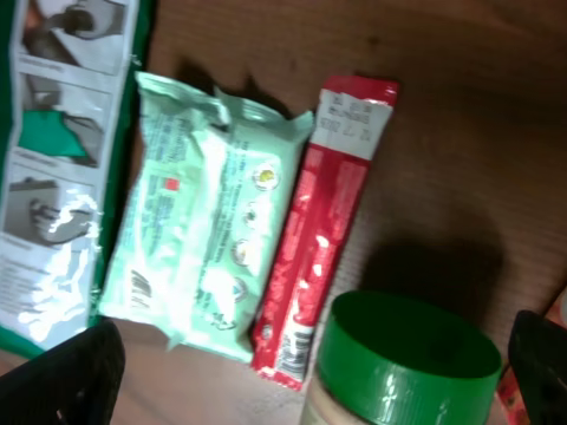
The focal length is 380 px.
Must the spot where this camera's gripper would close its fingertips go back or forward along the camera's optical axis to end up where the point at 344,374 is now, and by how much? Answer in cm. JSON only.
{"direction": "forward", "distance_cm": 3.3}

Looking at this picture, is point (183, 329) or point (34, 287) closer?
point (183, 329)

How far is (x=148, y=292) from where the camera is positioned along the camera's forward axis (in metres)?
0.191

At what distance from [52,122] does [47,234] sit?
0.191 ft

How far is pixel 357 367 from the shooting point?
0.407ft

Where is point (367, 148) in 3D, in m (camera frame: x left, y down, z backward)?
(-0.037, -0.028, -0.164)

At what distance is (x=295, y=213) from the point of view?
0.581 ft

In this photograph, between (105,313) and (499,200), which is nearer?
(499,200)

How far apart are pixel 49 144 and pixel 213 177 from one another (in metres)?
0.094

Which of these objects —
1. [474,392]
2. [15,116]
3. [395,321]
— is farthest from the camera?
[15,116]

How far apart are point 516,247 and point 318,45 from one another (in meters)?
0.127

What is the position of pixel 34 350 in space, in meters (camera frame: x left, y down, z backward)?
(0.143, 0.080, -0.230)

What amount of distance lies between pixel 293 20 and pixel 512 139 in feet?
0.365

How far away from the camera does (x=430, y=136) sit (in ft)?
0.543

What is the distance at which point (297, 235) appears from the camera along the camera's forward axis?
0.582 feet

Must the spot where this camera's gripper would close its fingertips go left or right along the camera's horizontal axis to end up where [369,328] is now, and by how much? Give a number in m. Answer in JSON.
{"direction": "right", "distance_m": 0.025}

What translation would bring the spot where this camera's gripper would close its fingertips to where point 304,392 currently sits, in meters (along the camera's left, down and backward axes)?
(-0.005, 0.060, -0.105)

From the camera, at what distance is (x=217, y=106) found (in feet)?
0.578

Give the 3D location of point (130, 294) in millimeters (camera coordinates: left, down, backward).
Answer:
(75, 41, -195)

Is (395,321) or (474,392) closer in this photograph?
(474,392)

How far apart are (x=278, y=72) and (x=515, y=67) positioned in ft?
0.340

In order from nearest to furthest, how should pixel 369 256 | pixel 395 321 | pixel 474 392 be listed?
pixel 474 392, pixel 395 321, pixel 369 256

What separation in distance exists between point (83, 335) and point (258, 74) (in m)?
0.140

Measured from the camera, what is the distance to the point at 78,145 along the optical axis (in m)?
0.198

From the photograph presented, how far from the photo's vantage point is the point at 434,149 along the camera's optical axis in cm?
16.6

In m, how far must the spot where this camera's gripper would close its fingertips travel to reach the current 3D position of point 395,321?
0.063

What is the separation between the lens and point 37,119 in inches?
7.97
